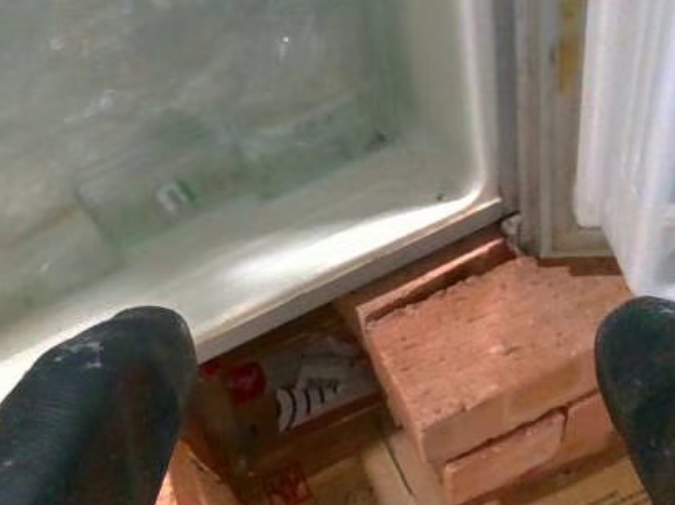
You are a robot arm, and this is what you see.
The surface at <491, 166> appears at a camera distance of 433 millimetres.
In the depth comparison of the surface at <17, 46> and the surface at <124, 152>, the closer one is the surface at <17, 46>.
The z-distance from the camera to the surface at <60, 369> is 70 millimetres.
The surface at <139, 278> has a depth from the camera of 459 millimetres.
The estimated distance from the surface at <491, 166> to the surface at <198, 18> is 197 millimetres.
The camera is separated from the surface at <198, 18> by 397 millimetres.
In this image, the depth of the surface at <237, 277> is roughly 446 millimetres.
